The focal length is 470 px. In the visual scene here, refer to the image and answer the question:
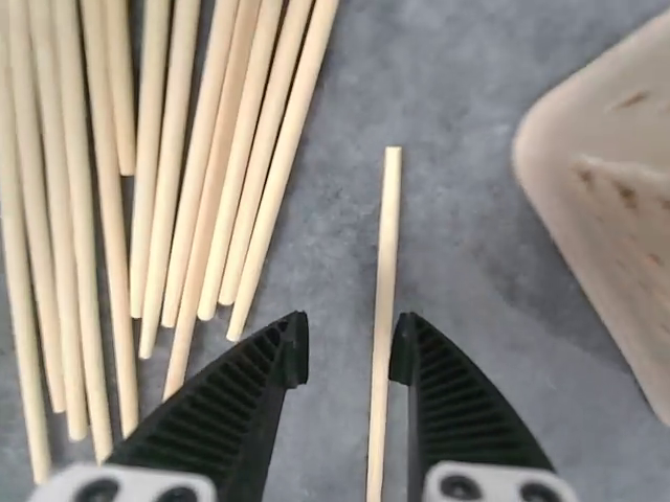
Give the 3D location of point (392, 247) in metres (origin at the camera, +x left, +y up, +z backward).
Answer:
(-0.015, 0.001, -0.151)

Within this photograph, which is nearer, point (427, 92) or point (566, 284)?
point (427, 92)

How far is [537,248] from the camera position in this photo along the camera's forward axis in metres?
0.157

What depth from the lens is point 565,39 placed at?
138 millimetres

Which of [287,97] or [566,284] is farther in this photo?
[566,284]

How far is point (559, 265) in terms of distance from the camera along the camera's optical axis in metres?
0.160

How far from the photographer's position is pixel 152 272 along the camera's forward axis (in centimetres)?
14.8

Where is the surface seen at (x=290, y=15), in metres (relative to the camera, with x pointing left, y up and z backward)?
(0.015, 0.064, -0.129)

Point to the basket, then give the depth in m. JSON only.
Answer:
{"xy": [606, 210], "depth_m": 0.109}

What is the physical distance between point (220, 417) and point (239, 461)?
12 millimetres

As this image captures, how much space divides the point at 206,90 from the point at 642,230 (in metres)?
0.114

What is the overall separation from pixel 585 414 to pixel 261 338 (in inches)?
5.33

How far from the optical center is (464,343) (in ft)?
0.549

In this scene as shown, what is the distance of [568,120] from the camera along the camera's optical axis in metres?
0.128

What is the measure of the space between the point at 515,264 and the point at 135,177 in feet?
0.406

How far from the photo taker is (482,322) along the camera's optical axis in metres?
0.165

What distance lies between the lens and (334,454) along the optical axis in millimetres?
179
